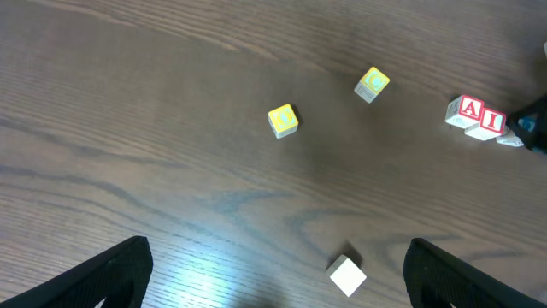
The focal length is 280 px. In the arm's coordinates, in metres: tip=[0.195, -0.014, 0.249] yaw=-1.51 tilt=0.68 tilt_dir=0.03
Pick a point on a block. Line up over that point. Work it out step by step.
Block: at (344, 273)
Spot straight below the gripper: (269, 227)
Error right in the image ≈ 0.086 m
Error up in the image ≈ -0.048 m
Image right, in the arm's axes = (cos(yaw), sin(yaw)) = (cos(-1.51), sin(-1.51)) = (0.061, -0.998)
Image up, in the arm's axes = (-sin(yaw), cos(yaw)) = (0.998, 0.061)
Move = error right × image right + error up × image up = 0.086 × (0.061, -0.998) + (-0.048) × (0.998, 0.061) = (-0.043, -0.089) m
Goal = tip + move = (0.195, -0.014) + (-0.043, -0.089) = (0.152, -0.103) m
Distance to move = √((-0.043)² + (-0.089)²) = 0.099 m
Lined up before the move (within 0.02 m)? 0.099 ≥ 0.02, so no
